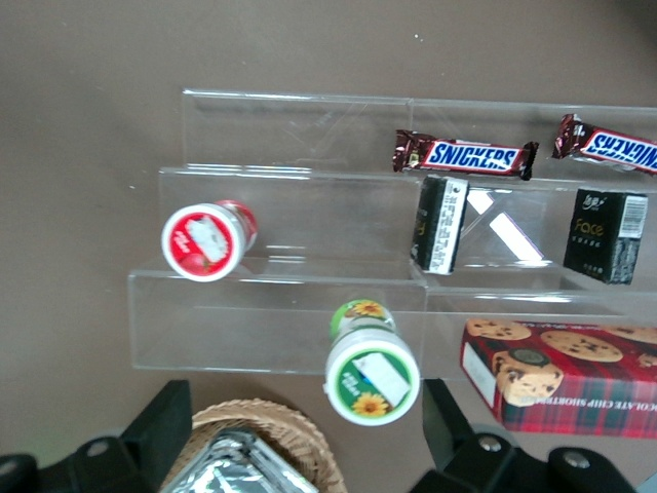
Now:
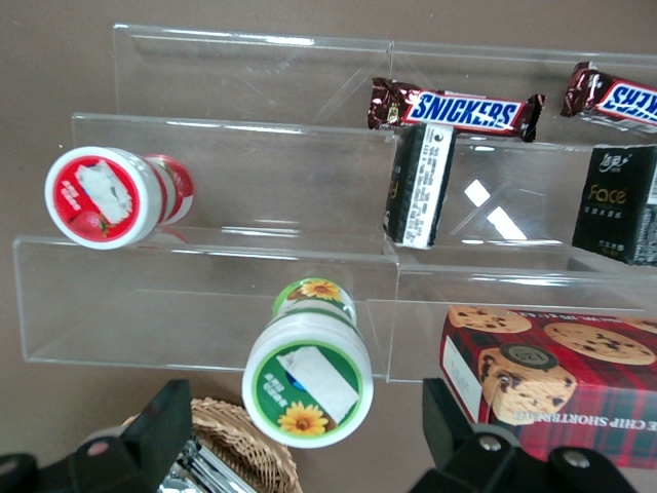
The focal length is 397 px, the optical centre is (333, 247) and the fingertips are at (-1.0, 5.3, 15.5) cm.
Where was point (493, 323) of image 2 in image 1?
[501, 332]
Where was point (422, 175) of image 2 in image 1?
[444, 218]
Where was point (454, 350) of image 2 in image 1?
[472, 353]
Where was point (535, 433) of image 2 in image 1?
[534, 412]
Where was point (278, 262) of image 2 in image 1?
[333, 287]
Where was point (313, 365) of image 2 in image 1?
[378, 366]
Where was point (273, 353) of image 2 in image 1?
[350, 358]
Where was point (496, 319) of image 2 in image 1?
[504, 329]
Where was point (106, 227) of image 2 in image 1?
[207, 265]
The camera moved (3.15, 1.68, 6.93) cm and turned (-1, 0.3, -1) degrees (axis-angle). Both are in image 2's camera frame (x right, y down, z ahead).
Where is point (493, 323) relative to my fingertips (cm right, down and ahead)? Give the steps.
Match in image 1: (501, 332)
Lens distortion: small
Corrected for the turn = (501, 332) rotated by (1, -0.3, 1) degrees = (497, 327)
Disparity in x = 497 − 493 = 4 px, too small to triangulate
Depth ≈ 21.7 cm
Right of the camera = (x − centre x) × depth / focal length = (493 − 333) × 21.7 / 397 = 8.7 cm
Down from the camera = (y − centre y) × depth / focal length = (323 − 247) × 21.7 / 397 = 4.2 cm
From the fingertips = (right, down, depth) − fingertips = (8.7, 4.2, 21.7) − (-1.0, 5.3, 15.5) = (9.7, -1.1, 6.2) cm
Would closing now pinch that exact spot? no
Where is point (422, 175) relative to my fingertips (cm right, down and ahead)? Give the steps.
Match in image 1: (444, 218)
Lens distortion: small
Corrected for the turn = (444, 218) rotated by (1, -0.3, 1) degrees = (442, 213)
Disparity in y = 213 − 175 = 38 px
Pixels from centre = 213 − 247 = -34 px
Depth = (focal length × move down − pixels from centre × move ahead) / disparity = (397 × 1.68 − (-34) × 6.93) / 38 = (666.96 − (-235.62)) / 38 = 902.58 / 38 = 23.8 cm
Right of the camera = (x − centre x) × depth / focal length = (422 − 333) × 23.8 / 397 = 5.3 cm
Down from the camera = (y − centre y) × depth / focal length = (175 − 247) × 23.8 / 397 = -4.3 cm
From the fingertips = (right, down, depth) − fingertips = (5.3, -4.3, 23.8) − (-1.0, 5.3, 15.5) = (6.3, -9.6, 8.3) cm
Would closing now pinch that exact spot? no
